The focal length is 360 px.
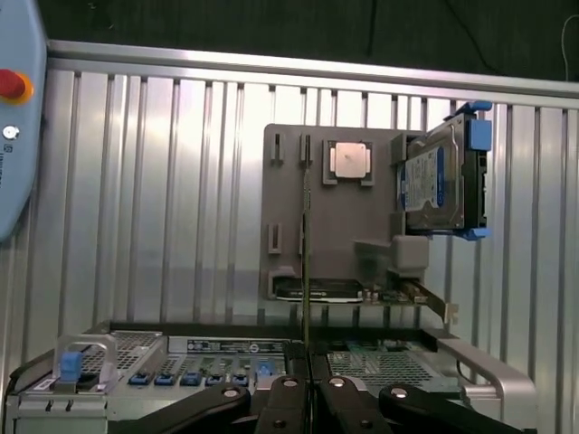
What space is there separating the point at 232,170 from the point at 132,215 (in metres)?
0.133

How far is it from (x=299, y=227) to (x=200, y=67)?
0.237 m

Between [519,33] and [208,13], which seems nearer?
[208,13]

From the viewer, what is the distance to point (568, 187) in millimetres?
476

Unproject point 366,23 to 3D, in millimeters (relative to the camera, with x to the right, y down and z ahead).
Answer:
(298, -756, 1346)

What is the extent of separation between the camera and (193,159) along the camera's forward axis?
1.436 feet

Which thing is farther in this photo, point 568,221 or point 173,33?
point 173,33

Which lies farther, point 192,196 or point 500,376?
point 192,196

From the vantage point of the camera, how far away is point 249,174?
44.1 centimetres

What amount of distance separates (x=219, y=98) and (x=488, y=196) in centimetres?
37.2

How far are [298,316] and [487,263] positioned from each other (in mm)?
258

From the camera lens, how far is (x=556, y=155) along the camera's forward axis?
47.7 centimetres

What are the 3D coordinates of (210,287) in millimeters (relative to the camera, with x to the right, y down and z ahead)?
(-95, 80, 432)

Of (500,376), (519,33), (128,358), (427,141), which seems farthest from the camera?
(519,33)

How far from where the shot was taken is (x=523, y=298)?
1.526ft

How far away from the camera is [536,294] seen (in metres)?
0.467

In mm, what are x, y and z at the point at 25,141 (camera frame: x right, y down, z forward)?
(-293, -89, 392)

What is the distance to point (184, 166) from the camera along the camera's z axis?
436 mm

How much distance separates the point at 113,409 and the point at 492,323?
1.456 feet

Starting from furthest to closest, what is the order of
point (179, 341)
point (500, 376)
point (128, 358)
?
point (179, 341) → point (128, 358) → point (500, 376)

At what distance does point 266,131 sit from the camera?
17.34 inches

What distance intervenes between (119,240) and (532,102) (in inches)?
22.25

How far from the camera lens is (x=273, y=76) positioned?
450 millimetres
